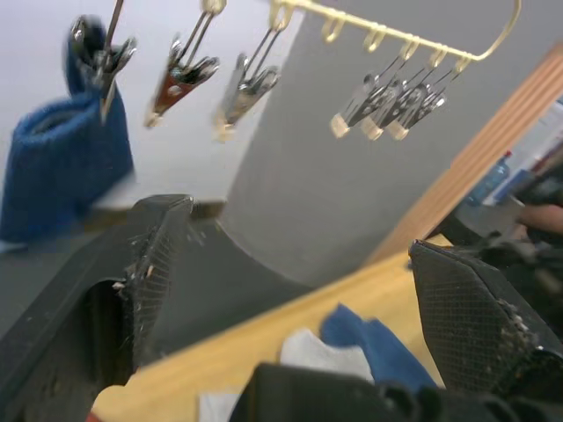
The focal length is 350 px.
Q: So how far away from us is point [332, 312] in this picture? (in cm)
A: About 40.2 centimeters.
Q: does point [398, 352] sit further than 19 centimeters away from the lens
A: Yep.
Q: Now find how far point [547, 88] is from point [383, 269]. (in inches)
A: About 17.2 inches.
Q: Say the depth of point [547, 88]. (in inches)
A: About 23.1 inches.
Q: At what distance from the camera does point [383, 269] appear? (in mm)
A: About 507 millimeters.
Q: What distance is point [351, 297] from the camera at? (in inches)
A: About 17.0 inches.
